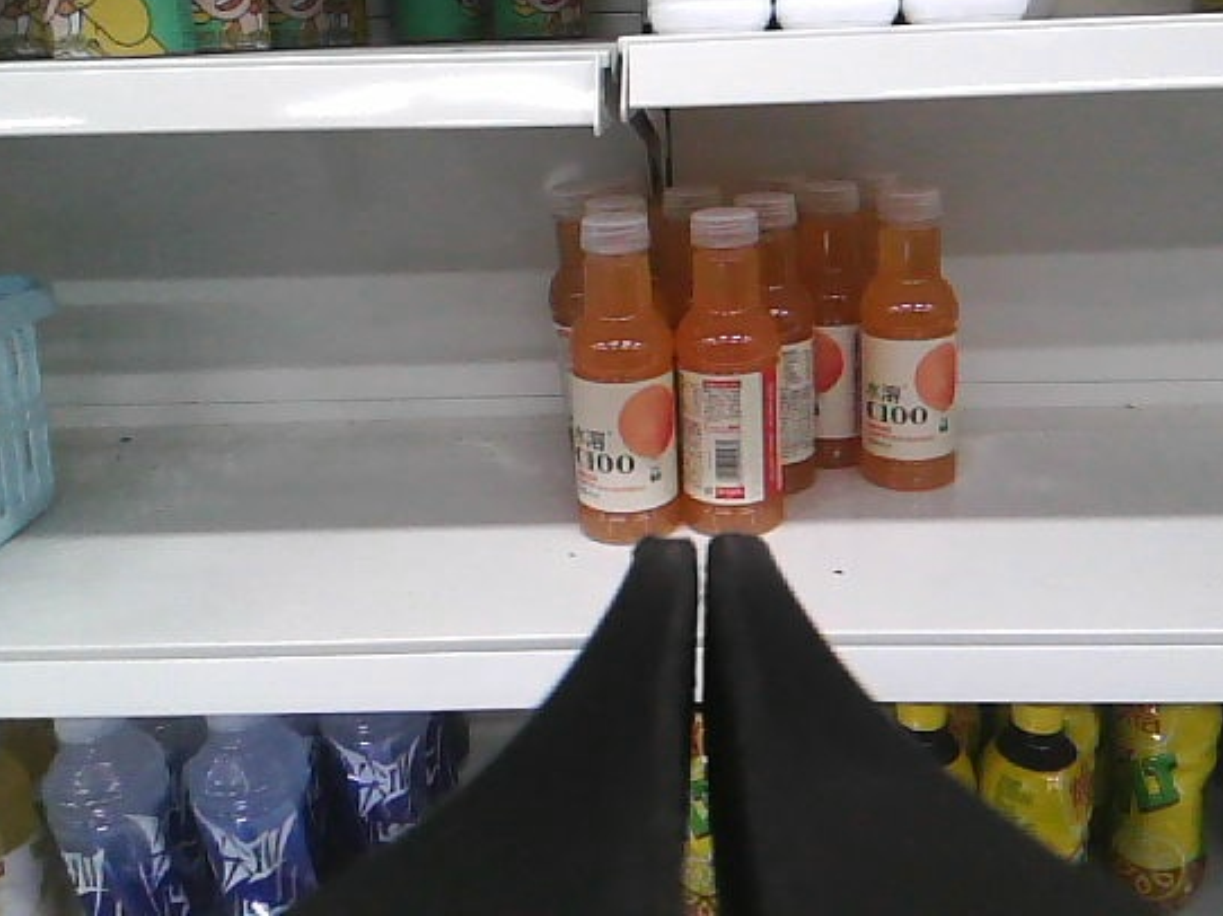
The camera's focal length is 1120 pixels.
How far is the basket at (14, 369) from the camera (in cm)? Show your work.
Real span ≈ 16.0 cm
Edges: (14, 278), (14, 533)
Apparent span = 533 − 278 = 255 px
Distance = focal length × real span / apparent span = 1120 × 16.0 / 255 = 70.3 cm
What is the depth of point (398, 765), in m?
0.772
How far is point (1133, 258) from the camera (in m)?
0.849
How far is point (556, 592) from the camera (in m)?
0.623
